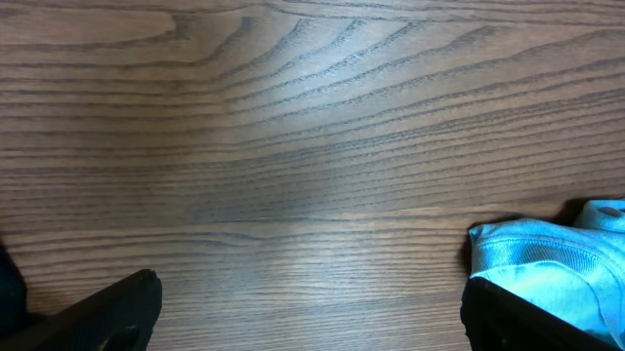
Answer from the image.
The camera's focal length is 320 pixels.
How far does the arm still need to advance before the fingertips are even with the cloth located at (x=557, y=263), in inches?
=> approx. 3.8 in
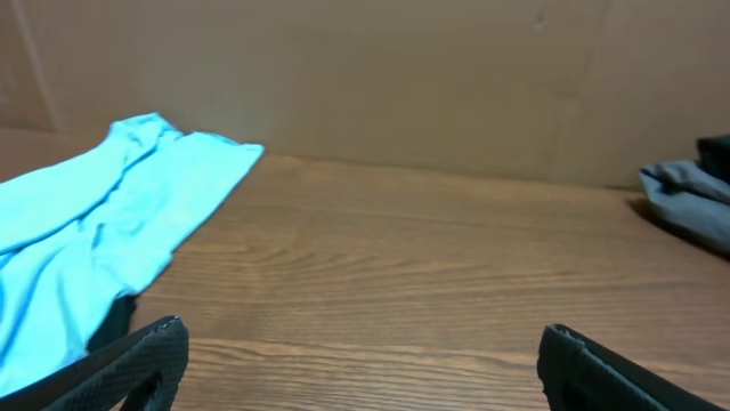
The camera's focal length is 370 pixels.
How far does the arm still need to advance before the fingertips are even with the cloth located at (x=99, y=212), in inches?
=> approx. 10.5 in
